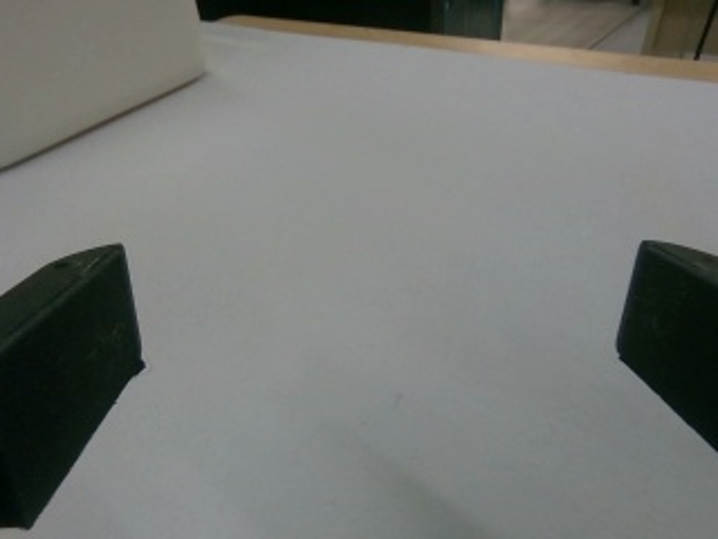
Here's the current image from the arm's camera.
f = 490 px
Input: Is the gap between the camera and the surface at (295, 342) smaller than 6 inches? (yes/no)
Output: no
Input: For this image, determine the depth of the surface at (537, 239). I need it in inches.
Output: Depth: 9.4 inches.
Input: Which of these is closer to the viewer: the surface at (544, 266) or the surface at (261, 144)?
Output: The surface at (544, 266), I think.
